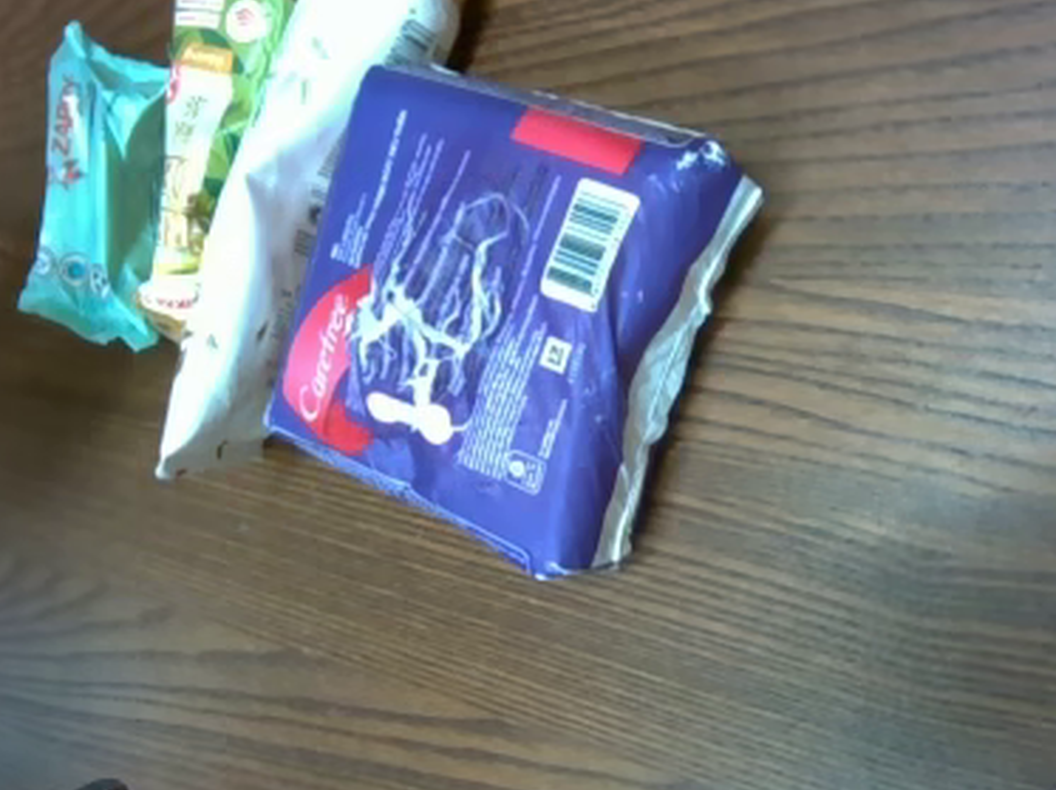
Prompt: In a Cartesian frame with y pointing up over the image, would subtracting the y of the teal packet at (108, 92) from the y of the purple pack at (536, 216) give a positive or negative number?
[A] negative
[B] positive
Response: A

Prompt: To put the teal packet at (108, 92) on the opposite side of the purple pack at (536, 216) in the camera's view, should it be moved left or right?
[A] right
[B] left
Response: A

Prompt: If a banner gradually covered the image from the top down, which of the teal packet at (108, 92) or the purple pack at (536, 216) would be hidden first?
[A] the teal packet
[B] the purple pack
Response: A

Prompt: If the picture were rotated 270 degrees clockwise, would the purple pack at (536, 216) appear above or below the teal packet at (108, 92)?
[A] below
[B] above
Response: B

